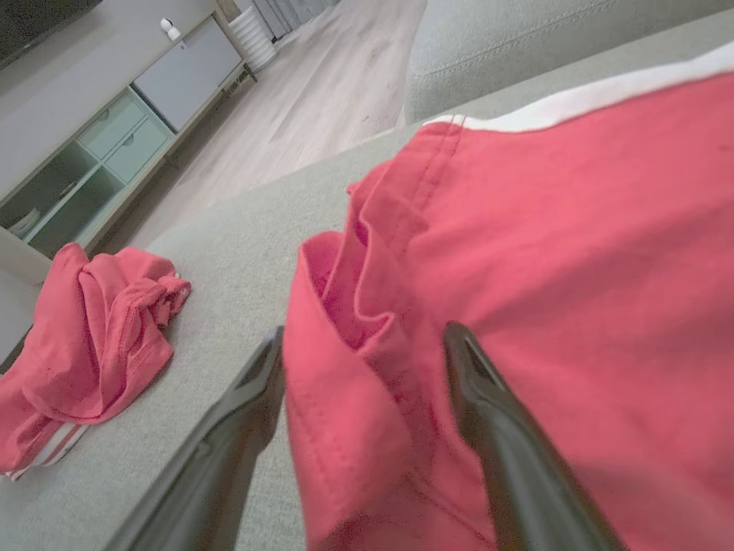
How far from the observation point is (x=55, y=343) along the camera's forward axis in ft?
0.874

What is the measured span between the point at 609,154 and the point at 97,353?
0.313 metres

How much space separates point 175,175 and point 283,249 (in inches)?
94.46

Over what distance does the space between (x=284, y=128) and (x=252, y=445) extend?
1.879m

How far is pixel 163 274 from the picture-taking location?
0.318 metres

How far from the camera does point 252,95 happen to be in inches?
104.35

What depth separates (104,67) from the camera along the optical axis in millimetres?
2296

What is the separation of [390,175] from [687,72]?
94mm

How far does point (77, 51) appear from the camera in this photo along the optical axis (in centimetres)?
217.2

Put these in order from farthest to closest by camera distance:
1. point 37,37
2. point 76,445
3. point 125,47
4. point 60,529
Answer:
1. point 125,47
2. point 37,37
3. point 76,445
4. point 60,529

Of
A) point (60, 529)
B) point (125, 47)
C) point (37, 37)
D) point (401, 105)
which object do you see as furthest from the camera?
point (125, 47)

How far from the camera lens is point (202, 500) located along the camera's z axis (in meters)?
0.058

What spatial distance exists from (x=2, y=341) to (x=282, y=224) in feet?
7.019

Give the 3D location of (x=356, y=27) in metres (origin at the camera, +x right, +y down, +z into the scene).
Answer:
(-0.064, -1.501, 2.388)

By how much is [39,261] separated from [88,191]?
16.91 inches

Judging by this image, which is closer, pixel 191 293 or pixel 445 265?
pixel 445 265

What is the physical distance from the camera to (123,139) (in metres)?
1.966

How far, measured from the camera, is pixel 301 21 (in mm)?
3524

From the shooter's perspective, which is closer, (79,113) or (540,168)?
(540,168)

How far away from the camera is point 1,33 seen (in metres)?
1.790

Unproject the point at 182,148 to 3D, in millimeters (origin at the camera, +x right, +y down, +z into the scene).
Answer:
(-1303, -896, 2711)

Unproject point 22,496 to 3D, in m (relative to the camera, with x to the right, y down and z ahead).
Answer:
(-0.258, 0.164, 0.257)

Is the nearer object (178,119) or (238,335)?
(238,335)
